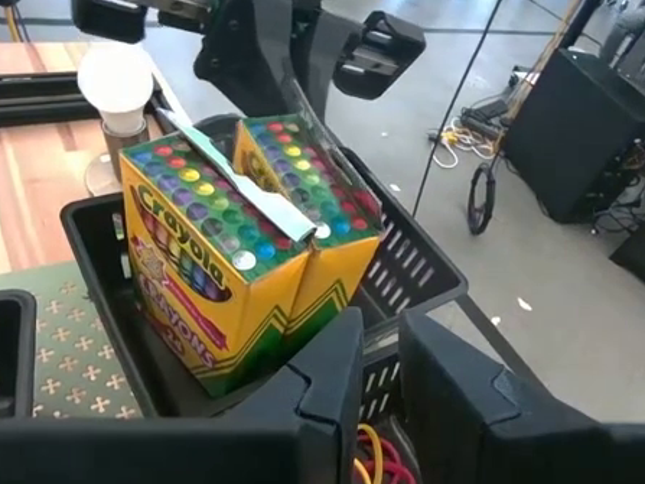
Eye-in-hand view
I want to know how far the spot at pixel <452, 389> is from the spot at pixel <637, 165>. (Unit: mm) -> 2355 mm.
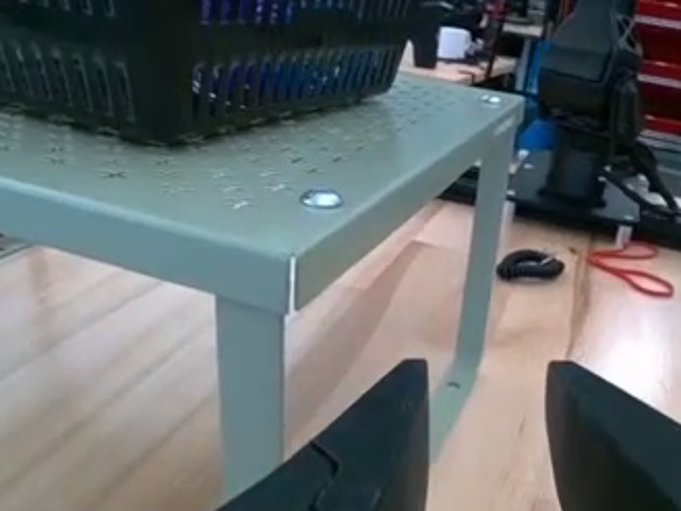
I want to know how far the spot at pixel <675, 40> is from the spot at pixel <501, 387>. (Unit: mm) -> 4040 mm.
